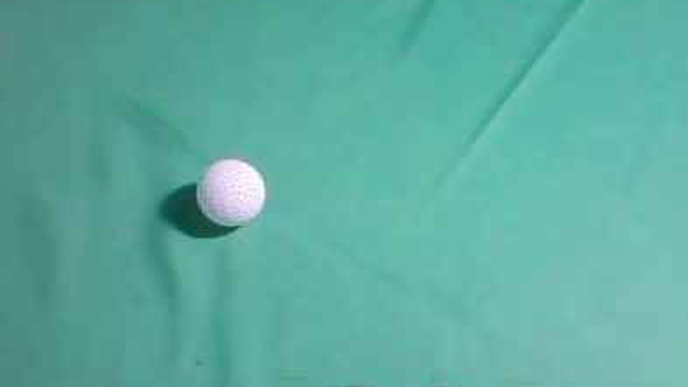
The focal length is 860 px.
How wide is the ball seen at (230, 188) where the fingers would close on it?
It measures about 39 millimetres.
